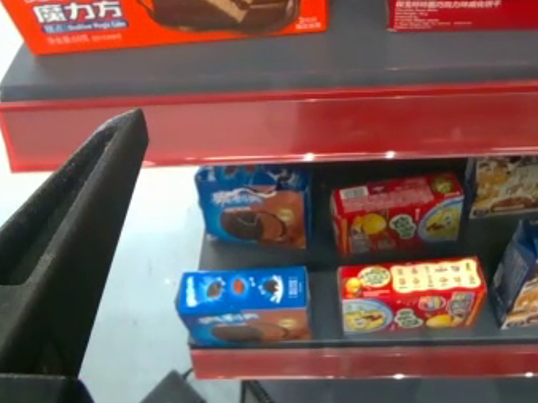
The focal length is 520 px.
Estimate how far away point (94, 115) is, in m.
0.27
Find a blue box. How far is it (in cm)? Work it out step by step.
Location: (241, 306)
Edge pixels: (177, 310), (307, 303)
Size in pixels = √((307 − 177)² + (310 − 303)²) = 130 px
True size ≈ 12.8 cm
Depth = focal length × true size ÷ size in pixels = 520 × 12.8 ÷ 130 = 51.2 cm
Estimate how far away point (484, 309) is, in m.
0.56
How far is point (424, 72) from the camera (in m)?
0.26
